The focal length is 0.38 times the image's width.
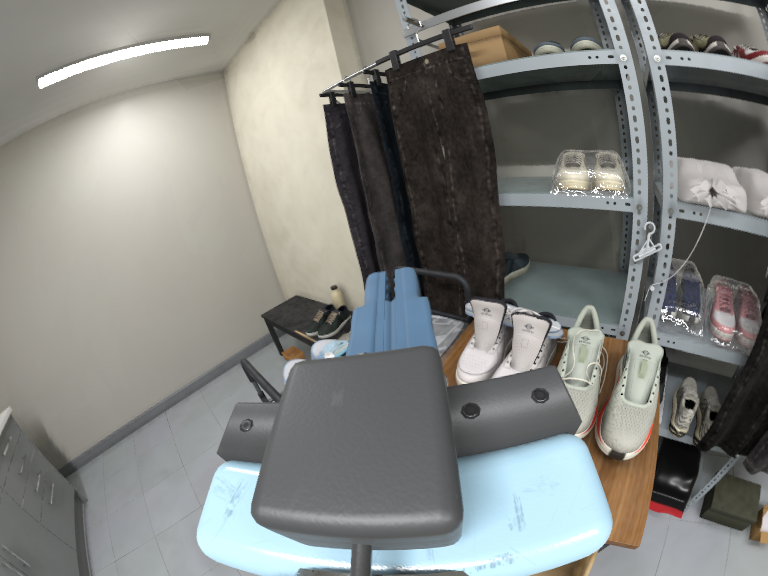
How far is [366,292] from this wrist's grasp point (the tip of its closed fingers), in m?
0.025

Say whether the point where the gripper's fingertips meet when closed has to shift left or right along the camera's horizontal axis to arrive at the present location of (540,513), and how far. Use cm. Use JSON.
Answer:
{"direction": "right", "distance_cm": 2.3}

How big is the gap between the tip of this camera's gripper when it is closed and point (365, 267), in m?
1.098

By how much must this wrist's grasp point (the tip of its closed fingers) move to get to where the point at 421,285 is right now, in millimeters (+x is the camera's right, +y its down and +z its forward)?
(144, -12, 1010)

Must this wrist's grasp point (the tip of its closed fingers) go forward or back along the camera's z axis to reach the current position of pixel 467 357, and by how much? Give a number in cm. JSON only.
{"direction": "forward", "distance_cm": 45.5}

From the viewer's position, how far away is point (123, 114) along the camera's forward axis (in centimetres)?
131.7

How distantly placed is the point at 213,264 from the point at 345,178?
1683 millimetres

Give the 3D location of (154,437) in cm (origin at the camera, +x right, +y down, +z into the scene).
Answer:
(-181.6, 118.3, 159.8)

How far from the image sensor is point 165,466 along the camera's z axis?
1.345 m

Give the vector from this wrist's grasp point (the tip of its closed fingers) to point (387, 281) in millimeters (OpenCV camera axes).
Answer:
(-4, -5, -11)

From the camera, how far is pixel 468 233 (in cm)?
79.4

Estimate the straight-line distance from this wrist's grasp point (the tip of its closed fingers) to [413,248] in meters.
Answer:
0.939

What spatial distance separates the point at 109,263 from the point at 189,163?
3.329ft

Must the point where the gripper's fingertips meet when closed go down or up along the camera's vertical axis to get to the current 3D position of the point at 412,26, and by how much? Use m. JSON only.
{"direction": "up", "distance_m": 0.773}

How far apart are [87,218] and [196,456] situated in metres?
1.873

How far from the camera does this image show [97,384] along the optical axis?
1433 millimetres

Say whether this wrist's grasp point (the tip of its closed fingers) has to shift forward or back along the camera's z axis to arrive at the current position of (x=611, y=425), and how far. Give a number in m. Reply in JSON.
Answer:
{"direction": "forward", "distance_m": 0.183}

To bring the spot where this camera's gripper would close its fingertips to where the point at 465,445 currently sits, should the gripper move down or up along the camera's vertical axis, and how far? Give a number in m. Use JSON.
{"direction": "down", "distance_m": 0.032}

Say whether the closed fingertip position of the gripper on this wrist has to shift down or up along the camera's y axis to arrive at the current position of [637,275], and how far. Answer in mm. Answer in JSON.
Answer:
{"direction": "up", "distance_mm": 34}

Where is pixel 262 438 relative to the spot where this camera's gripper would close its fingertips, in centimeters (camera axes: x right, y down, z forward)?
(-3.9, 3.8, -9.2)
